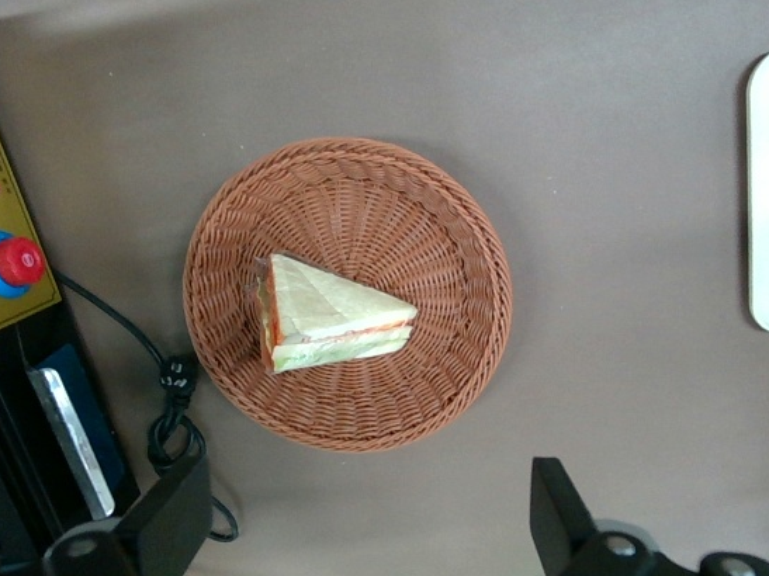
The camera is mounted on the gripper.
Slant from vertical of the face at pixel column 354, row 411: 36°
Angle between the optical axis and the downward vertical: 17°
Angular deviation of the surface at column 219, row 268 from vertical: 28°
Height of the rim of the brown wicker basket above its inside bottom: 0.043 metres
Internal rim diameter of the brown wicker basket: 0.273 metres
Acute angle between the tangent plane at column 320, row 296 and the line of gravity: 12°
